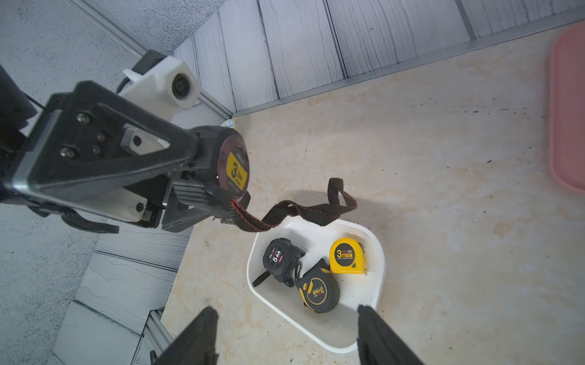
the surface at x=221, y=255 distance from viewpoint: 564 millimetres
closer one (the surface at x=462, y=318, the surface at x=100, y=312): The surface at x=462, y=318
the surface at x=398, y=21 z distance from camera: 373 millimetres
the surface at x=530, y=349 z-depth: 215 millimetres
